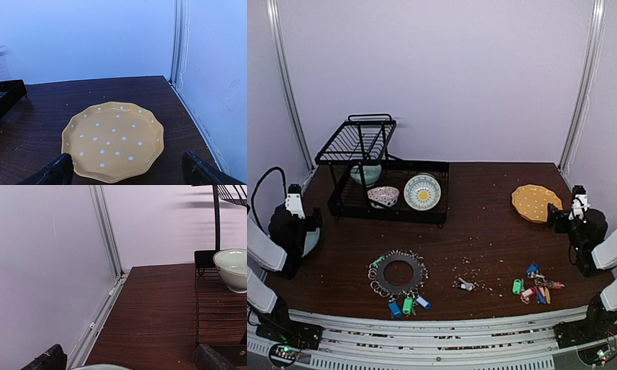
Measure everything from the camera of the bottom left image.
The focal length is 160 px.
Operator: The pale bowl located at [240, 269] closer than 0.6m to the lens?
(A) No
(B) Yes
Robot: B
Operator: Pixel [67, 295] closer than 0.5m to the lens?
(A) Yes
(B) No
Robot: A
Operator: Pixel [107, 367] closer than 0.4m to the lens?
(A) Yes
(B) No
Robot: A
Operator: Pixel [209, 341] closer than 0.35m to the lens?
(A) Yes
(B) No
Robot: A
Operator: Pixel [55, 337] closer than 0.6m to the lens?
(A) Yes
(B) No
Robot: A
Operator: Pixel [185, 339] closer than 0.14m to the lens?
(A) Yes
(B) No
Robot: B
